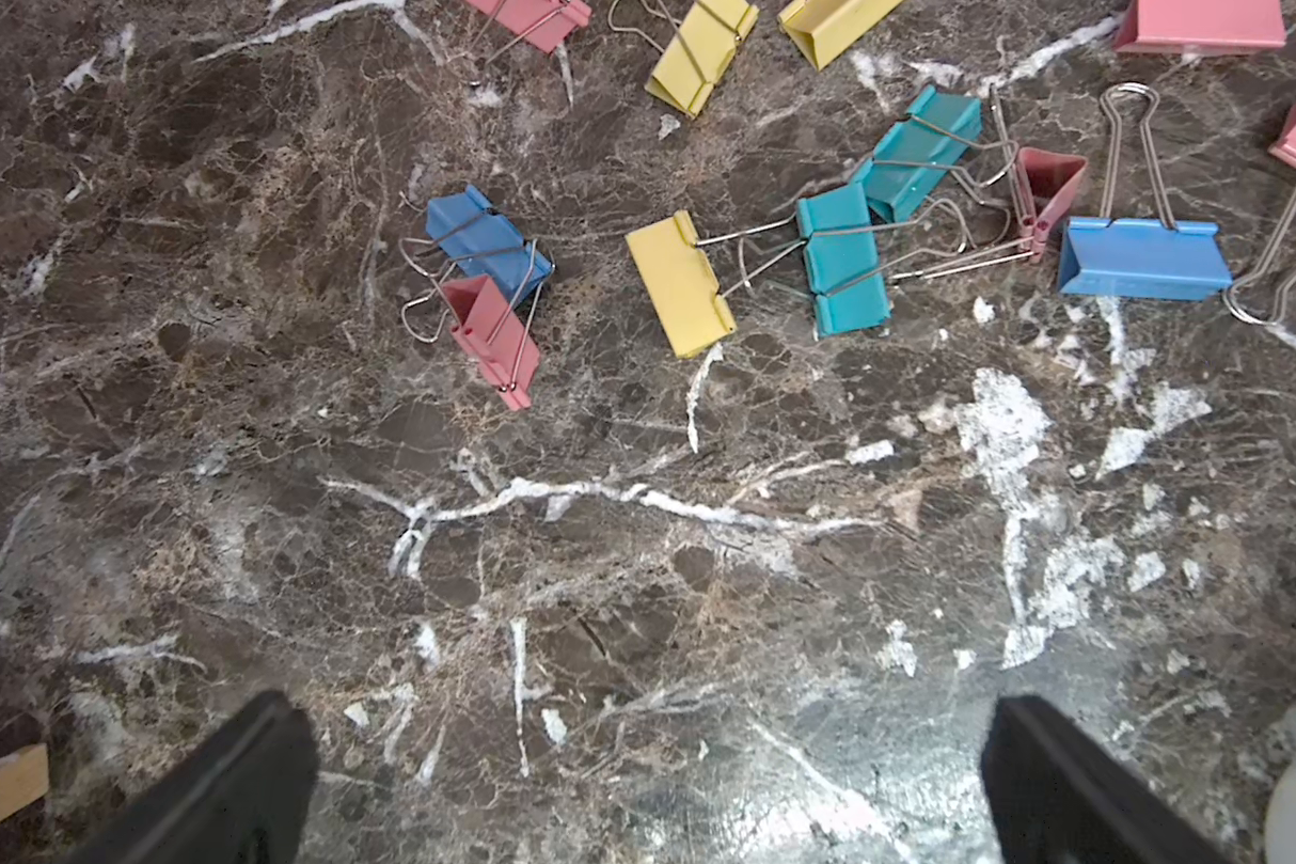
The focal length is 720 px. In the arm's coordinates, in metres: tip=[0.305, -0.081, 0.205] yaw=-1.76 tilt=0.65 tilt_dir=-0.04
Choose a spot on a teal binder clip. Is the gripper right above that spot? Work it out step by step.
Teal binder clip: pixel (921, 146)
Spot straight below the gripper: (703, 551)
Gap right in the image ≈ 0.088 m
Gap up in the image ≈ 0.146 m
Image right, in the arm's axes = (cos(yaw), sin(yaw)) = (cos(-1.76), sin(-1.76)) = (-0.188, -0.982)
Image up, in the arm's axes = (-sin(yaw), cos(yaw)) = (0.982, -0.188)
Move = gap right * image right + gap up * image up = 0.088 * (-0.188, -0.982) + 0.146 * (0.982, -0.188) = (0.127, -0.114) m
Target = tip + move = (0.305, -0.081) + (0.127, -0.114) = (0.432, -0.195) m
Length of the move = sqrt(0.127^2 + (-0.114)^2) = 0.171 m
Lined up (within 0.02 m)? 0.171 >= 0.02, so no
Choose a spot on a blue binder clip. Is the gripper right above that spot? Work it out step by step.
Blue binder clip: pixel (1121, 257)
Spot straight below the gripper: (703, 551)
Gap right in the image ≈ 0.155 m
Gap up in the image ≈ 0.101 m
Image right, in the arm's axes = (cos(yaw), sin(yaw)) = (cos(-1.76), sin(-1.76)) = (-0.188, -0.982)
Image up, in the arm's axes = (-sin(yaw), cos(yaw)) = (0.982, -0.188)
Move = gap right * image right + gap up * image up = 0.155 * (-0.188, -0.982) + 0.101 * (0.982, -0.188) = (0.070, -0.171) m
Target = tip + move = (0.305, -0.081) + (0.070, -0.171) = (0.375, -0.252) m
Length of the move = sqrt(0.070^2 + (-0.171)^2) = 0.185 m
Lined up (within 0.02 m)? 0.185 >= 0.02, so no
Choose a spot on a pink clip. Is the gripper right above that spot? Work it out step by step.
Pink clip: pixel (537, 13)
Spot straight below the gripper: (703, 551)
Gap right in the image ≈ -0.064 m
Gap up in the image ≈ 0.204 m
Image right, in the arm's axes = (cos(yaw), sin(yaw)) = (cos(-1.76), sin(-1.76)) = (-0.188, -0.982)
Image up, in the arm's axes = (-sin(yaw), cos(yaw)) = (0.982, -0.188)
Move = gap right * image right + gap up * image up = -0.064 * (-0.188, -0.982) + 0.204 * (0.982, -0.188) = (0.212, 0.024) m
Target = tip + move = (0.305, -0.081) + (0.212, 0.024) = (0.517, -0.057) m
Length of the move = sqrt(0.212^2 + 0.024^2) = 0.213 m
Lined up (within 0.02 m)? 0.213 >= 0.02, so no
